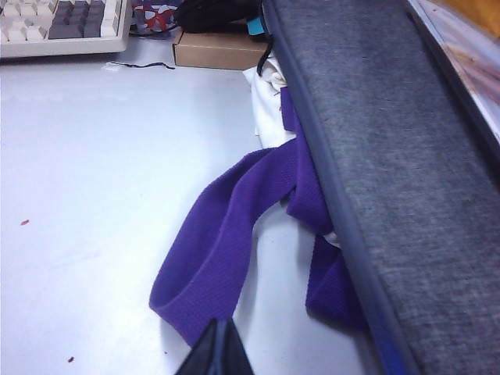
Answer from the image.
Q1. find the forward offset of the purple strap at <226, 234> from the fingertips along the tool axis
Measure in centimetres.
A1. roughly 10.6 centimetres

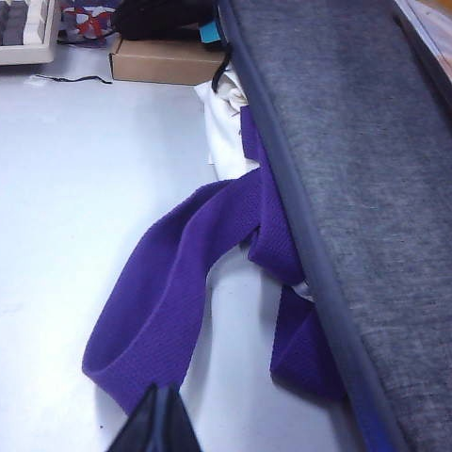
Q2. find the forward offset of the purple bag strap at <160, 301> from the fingertips along the tool axis
Measure in centimetres.
A2. roughly 9.4 centimetres

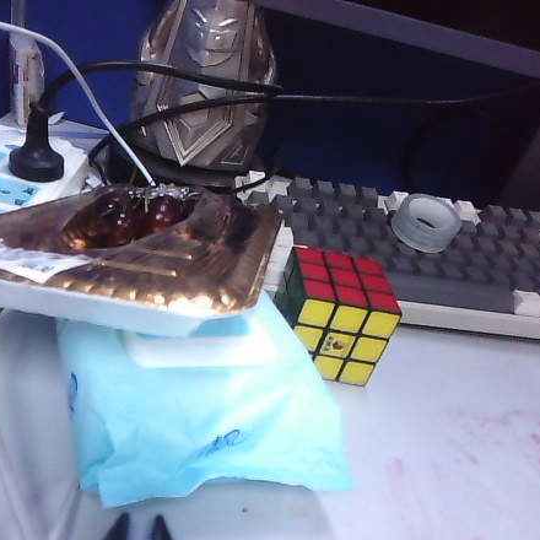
Q3. find the forward offset of the blue pack at <198, 419> from the fingertips along the tool axis
Measure in centimetres.
A3. roughly 11.1 centimetres

